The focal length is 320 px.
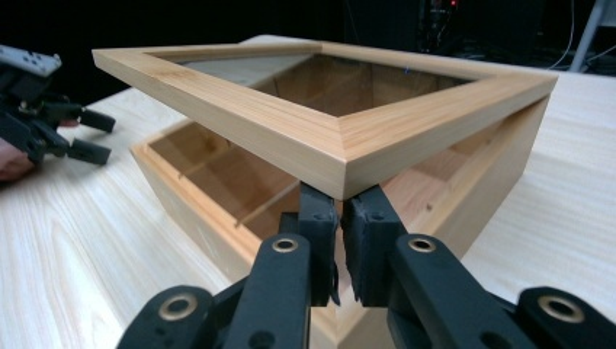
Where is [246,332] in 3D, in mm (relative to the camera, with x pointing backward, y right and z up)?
(-47, -9, -24)

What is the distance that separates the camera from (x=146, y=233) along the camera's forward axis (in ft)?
0.934

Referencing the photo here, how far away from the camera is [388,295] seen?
0.077m

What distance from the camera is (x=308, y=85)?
1.142ft

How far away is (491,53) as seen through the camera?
2.012 metres

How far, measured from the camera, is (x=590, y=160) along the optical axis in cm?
27.0

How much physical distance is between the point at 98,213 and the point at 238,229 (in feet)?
0.763

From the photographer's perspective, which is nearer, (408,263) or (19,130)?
(408,263)

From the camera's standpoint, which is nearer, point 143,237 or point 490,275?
point 490,275

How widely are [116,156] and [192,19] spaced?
976mm

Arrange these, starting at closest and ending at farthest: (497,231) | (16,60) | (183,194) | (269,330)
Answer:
(269,330) → (183,194) → (497,231) → (16,60)

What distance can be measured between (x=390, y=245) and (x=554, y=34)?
252.2cm

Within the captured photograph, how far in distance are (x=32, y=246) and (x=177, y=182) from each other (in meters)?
0.202

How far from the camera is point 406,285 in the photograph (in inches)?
2.49

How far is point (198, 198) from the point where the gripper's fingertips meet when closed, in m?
0.109

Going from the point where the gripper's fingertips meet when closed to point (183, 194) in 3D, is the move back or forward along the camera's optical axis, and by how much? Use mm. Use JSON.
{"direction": "forward", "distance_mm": 85}

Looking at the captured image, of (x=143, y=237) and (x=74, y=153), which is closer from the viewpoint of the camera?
(x=143, y=237)

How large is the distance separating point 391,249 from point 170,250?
0.779ft

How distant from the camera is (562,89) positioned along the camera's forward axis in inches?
14.45

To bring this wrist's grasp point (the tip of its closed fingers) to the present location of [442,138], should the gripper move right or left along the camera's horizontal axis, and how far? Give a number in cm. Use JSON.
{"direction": "right", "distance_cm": 4.2}

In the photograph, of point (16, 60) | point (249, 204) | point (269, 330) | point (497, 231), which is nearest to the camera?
point (269, 330)

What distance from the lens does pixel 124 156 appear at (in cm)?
40.2

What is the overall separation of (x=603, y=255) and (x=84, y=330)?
0.351m

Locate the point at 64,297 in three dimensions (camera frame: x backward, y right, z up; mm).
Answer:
(-242, -187, -95)

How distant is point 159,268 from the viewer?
0.251 meters

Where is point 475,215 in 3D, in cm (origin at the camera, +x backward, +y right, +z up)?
(-19.6, 10.5, -2.6)

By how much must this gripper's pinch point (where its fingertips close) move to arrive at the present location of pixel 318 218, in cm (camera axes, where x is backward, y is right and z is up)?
(3.6, -0.6, -0.4)
